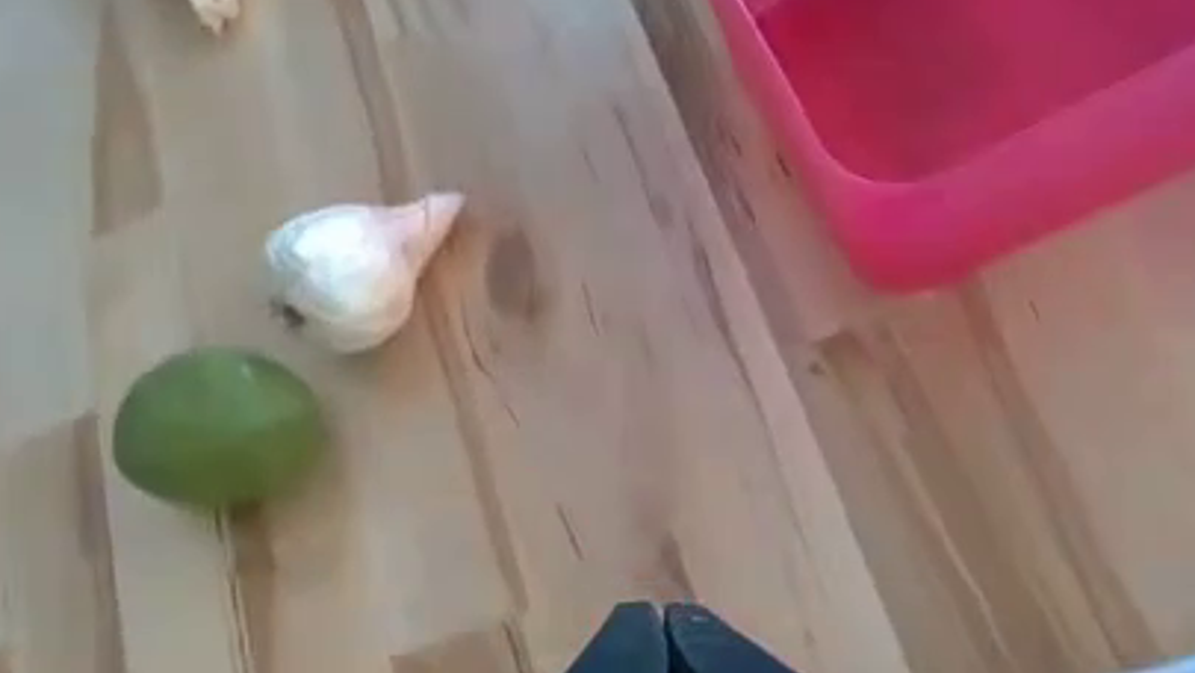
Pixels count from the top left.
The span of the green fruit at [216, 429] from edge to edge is 5.5 centimetres.
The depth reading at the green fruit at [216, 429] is 26.4 centimetres.
